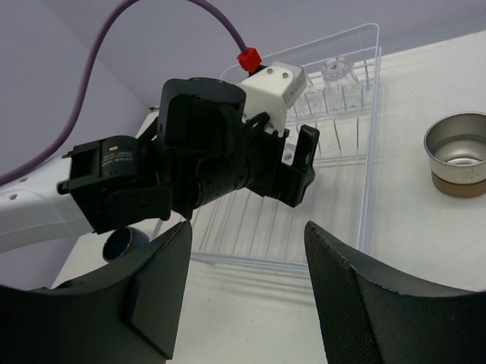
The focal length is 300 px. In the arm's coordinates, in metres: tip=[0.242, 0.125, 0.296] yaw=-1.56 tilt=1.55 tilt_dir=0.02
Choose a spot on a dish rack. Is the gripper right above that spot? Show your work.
Dish rack: at (247, 229)
Where the gripper would land: (370, 334)
Error right in the picture ≈ -0.163 m
Error up in the picture ≈ 0.185 m
Picture right, in the arm's axes = (cos(yaw), sin(yaw)) = (cos(-1.56), sin(-1.56)) = (0.011, -1.000)
Picture up, in the arm's axes = (-sin(yaw), cos(yaw)) = (1.000, 0.011)
Move = error right × picture right + error up × picture up = -0.163 × (0.011, -1.000) + 0.185 × (1.000, 0.011) = (0.183, 0.165) m
Target = tip + move = (0.242, 0.125) + (0.183, 0.165) = (0.425, 0.290) m
Length of the move = √(0.183² + 0.165²) = 0.246 m
Lined up (within 0.02 m)? 0.246 ≥ 0.02, so no
